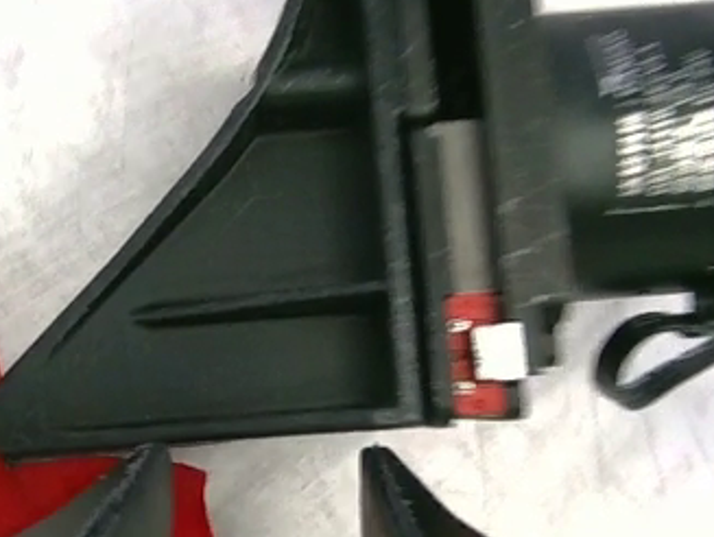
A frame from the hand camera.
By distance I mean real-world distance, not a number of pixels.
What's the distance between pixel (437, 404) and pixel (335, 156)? 48 millimetres.
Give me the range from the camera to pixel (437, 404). 139 millimetres.
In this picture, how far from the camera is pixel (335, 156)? 154 millimetres.
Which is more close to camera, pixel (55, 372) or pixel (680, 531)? Pixel (55, 372).
